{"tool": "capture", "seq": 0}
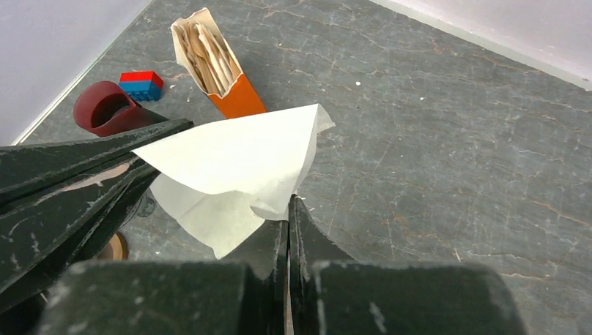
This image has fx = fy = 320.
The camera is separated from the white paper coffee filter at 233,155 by 12.2 centimeters.
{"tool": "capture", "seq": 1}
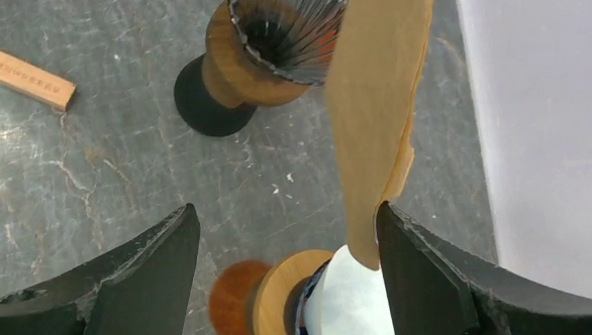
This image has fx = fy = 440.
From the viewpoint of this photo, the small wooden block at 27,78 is 38.7 centimeters away.
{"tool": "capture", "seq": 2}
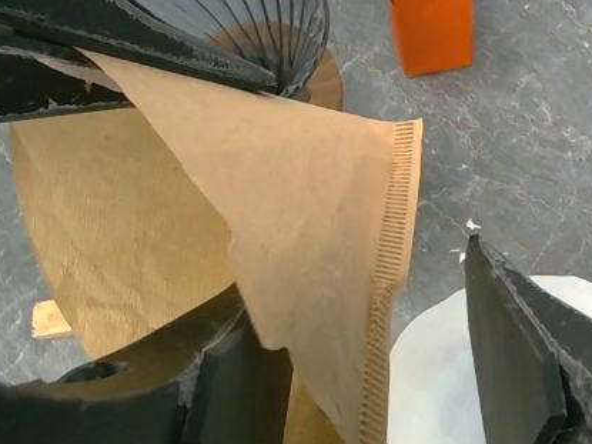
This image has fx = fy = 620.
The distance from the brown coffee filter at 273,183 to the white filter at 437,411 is 10.7 centimeters.
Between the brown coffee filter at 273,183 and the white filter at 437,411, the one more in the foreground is the brown coffee filter.
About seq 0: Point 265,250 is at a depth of 8.4 centimeters.
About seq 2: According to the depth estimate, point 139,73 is 12.3 centimeters from the camera.
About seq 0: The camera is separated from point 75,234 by 12.0 centimeters.
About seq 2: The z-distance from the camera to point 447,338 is 19.6 centimeters.
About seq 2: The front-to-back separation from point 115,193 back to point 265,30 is 16.8 centimeters.
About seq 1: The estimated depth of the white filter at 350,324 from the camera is 30.4 centimeters.
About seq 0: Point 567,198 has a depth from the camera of 39.6 centimeters.
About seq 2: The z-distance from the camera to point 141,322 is 16.2 centimeters.
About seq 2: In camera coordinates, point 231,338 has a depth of 9.0 centimeters.
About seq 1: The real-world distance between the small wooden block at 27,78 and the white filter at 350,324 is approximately 34.7 centimeters.
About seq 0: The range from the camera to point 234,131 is 13.1 centimeters.
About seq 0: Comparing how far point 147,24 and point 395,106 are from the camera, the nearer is point 395,106.
